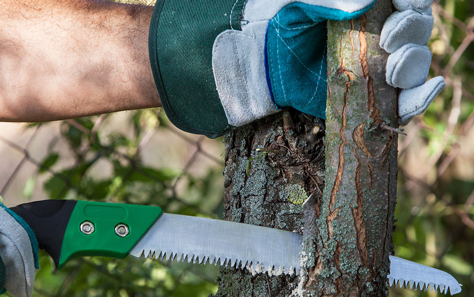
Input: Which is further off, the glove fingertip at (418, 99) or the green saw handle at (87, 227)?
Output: the green saw handle
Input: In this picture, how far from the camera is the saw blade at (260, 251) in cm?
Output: 41cm
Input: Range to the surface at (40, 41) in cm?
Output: 44cm
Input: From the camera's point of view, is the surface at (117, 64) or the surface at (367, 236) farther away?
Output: the surface at (117, 64)
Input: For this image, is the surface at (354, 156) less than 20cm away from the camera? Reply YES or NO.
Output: NO
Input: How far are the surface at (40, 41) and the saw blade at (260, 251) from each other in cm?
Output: 20cm
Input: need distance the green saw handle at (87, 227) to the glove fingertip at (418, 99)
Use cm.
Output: 21cm
